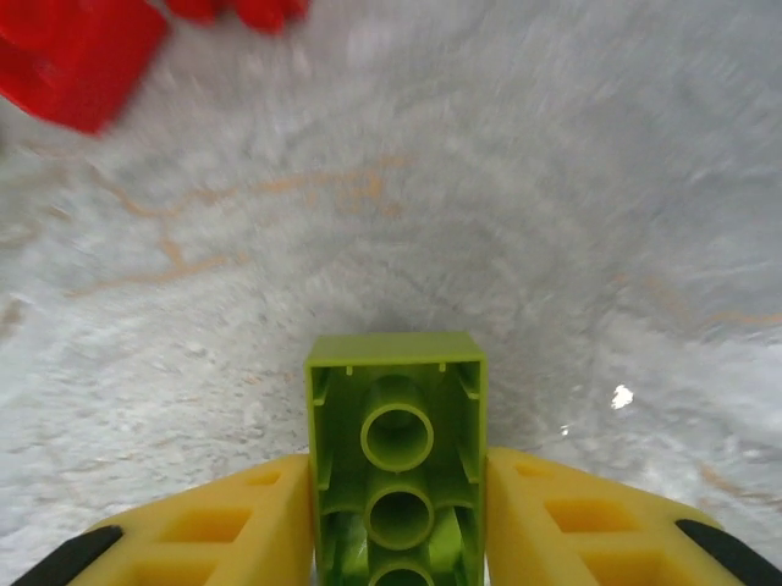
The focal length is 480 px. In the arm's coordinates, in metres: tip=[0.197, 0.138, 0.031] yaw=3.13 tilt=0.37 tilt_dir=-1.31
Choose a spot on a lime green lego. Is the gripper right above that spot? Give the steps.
Lime green lego: pixel (395, 399)
Where the gripper would land: (398, 474)
Gap right in the picture ≈ 0.000 m
Gap up in the picture ≈ 0.017 m
Picture right, in the arm's axes = (cos(yaw), sin(yaw)) = (cos(3.13), sin(3.13)) = (-1.000, 0.012)
Picture up, in the arm's axes = (-sin(yaw), cos(yaw)) = (-0.012, -1.000)
Move = gap right × picture right + gap up × picture up = 0.000 × (-1.000, 0.012) + 0.017 × (-0.012, -1.000) = (0.000, -0.017) m
Goal = tip + move = (0.197, 0.138) + (0.000, -0.017) = (0.197, 0.121) m
Length of the move = √(0.000² + (-0.017)²) = 0.017 m
Lined up (within 0.02 m)? 0.017 < 0.02, so yes
